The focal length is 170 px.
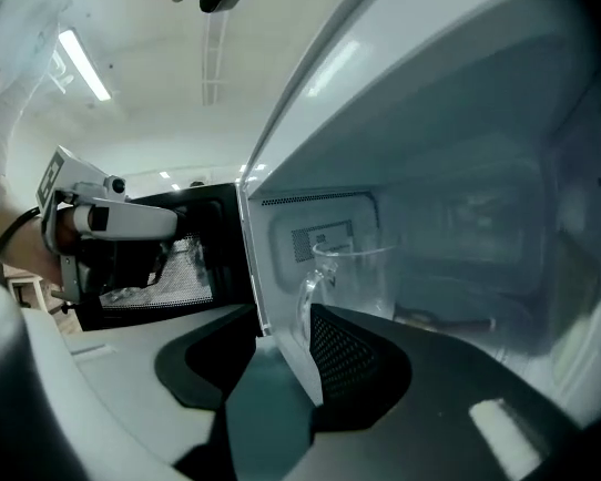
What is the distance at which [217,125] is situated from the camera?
2.547 meters

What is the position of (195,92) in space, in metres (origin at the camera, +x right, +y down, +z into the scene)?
(-1.817, -2.632, 1.987)

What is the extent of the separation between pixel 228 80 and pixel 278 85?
37.56 inches

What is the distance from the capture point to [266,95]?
2647 mm

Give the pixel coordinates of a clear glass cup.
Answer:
[354, 269]

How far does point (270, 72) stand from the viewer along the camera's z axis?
6.781 ft

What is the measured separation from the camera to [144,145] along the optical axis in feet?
6.624

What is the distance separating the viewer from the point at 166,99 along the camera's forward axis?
1.852 metres

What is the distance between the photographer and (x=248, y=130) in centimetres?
281.4

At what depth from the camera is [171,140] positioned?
7.332 ft

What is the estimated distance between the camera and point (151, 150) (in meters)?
2.102

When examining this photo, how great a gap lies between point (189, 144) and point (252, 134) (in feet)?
4.087

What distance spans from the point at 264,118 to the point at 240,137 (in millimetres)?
689

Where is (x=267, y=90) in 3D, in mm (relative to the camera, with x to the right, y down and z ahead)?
(-572, -2909, 2495)

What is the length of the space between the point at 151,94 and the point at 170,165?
1379 millimetres
